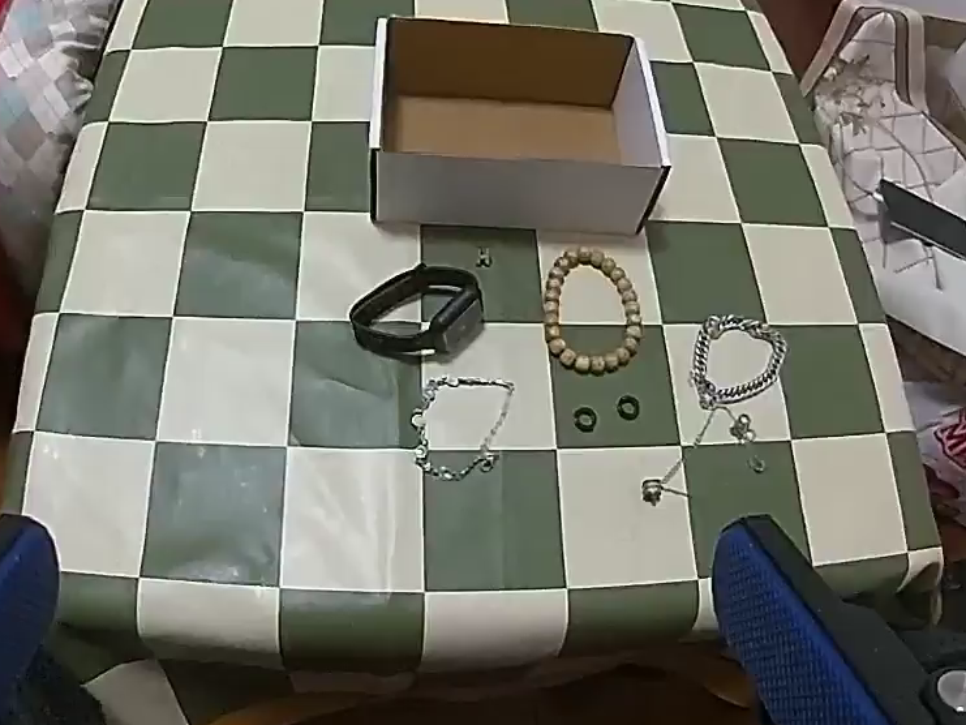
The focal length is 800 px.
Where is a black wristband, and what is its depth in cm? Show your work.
Pixel: (456, 322)
Edge pixels: (350, 311), (483, 311)
Apparent size = 483 - 350 = 133 px
Physical size ≈ 7.6 cm
Depth = focal length × physical size / apparent size = 800 × 7.6 / 133 = 45.7 cm
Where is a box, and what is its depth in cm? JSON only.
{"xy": [537, 128], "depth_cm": 54.8}
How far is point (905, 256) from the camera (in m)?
0.79
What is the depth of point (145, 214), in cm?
50.8
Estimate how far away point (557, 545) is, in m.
0.40
